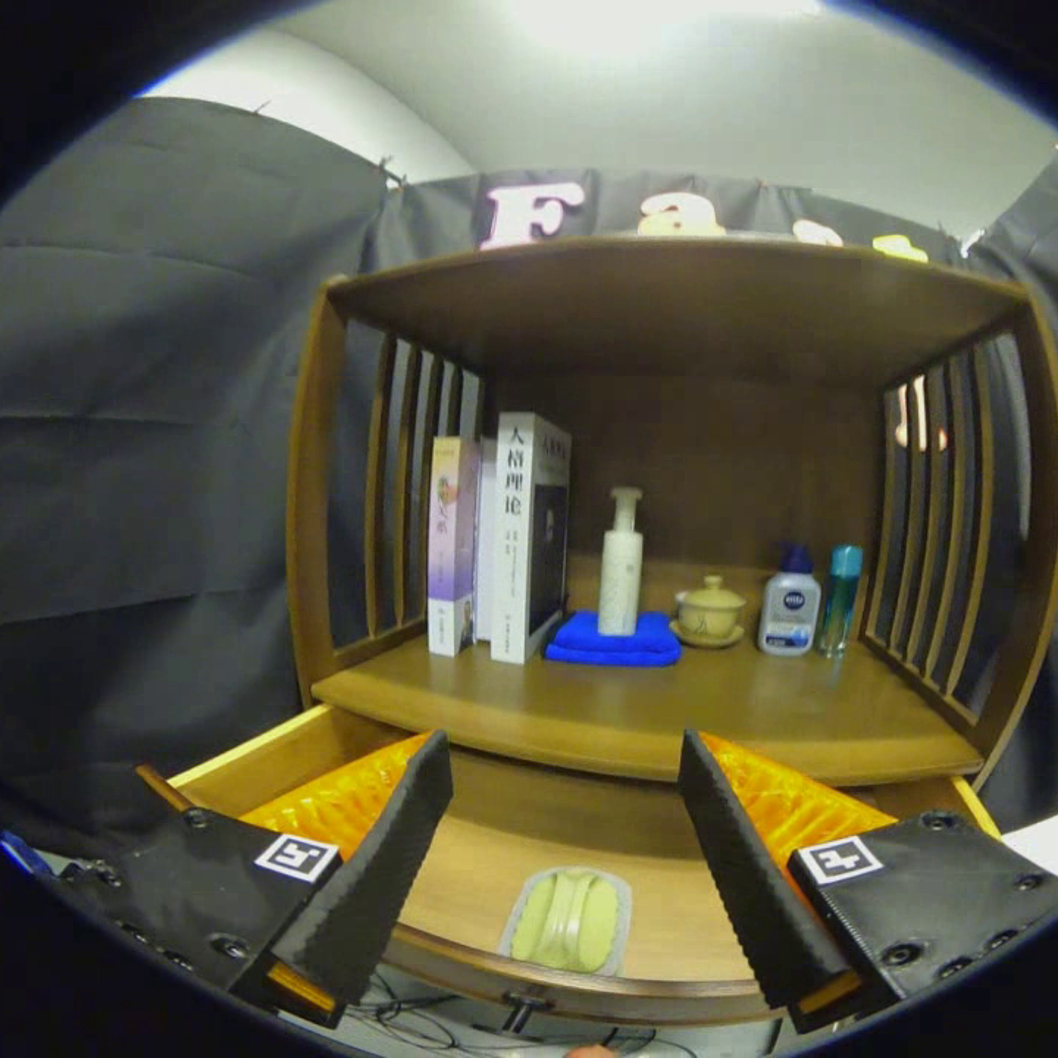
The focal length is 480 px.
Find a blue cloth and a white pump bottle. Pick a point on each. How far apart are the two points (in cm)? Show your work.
Blue cloth: at (648, 648), depth ≈ 45.8 cm
White pump bottle: at (622, 553), depth ≈ 50.8 cm
Gap across the image ≈ 10.9 cm
Depth gap = 50.8 - 45.8 = 5.0 cm
Total distance = √(gap across the image² + depth gap²) = √(10.9² + 5.0²) = 12.0 cm
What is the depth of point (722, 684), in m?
0.41
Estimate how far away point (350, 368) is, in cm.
94.5
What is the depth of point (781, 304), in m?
0.32
